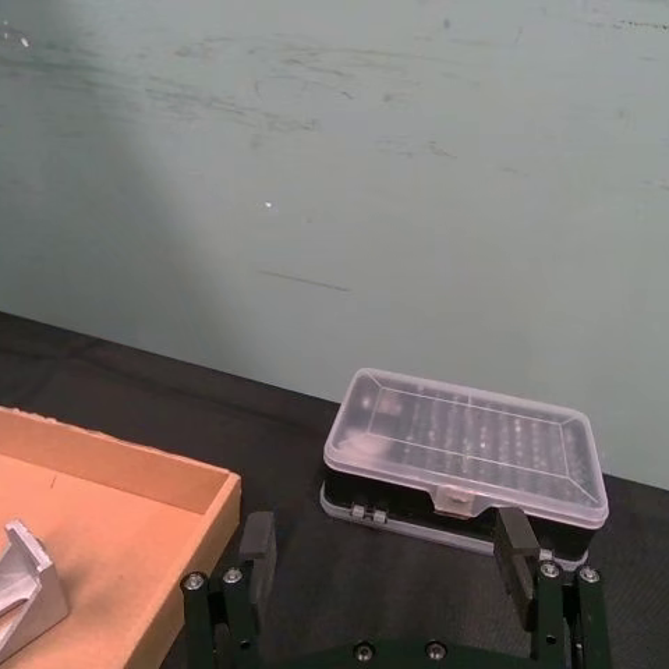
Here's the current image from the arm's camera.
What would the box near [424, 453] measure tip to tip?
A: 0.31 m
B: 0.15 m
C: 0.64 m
B
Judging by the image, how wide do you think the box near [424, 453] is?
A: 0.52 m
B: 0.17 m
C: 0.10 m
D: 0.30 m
C
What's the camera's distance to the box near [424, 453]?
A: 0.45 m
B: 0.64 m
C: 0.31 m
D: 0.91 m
C
